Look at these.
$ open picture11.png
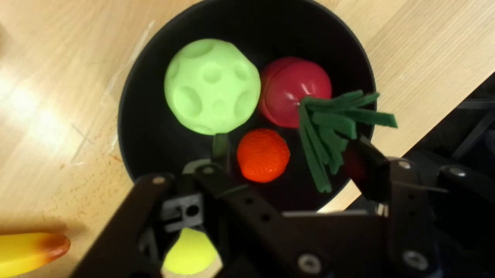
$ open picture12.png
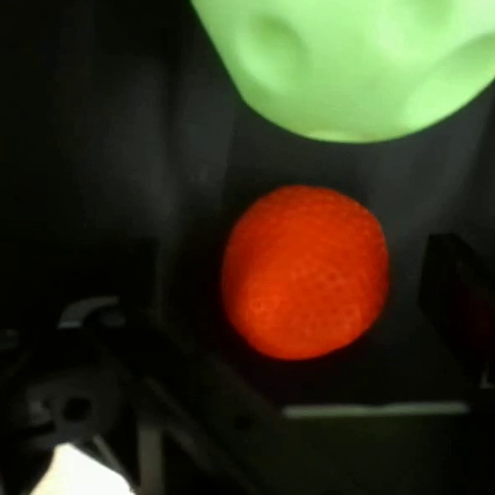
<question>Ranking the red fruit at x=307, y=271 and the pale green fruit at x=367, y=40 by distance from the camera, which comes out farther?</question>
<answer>The red fruit.</answer>
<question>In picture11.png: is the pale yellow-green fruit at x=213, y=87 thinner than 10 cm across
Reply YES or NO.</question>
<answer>YES.</answer>
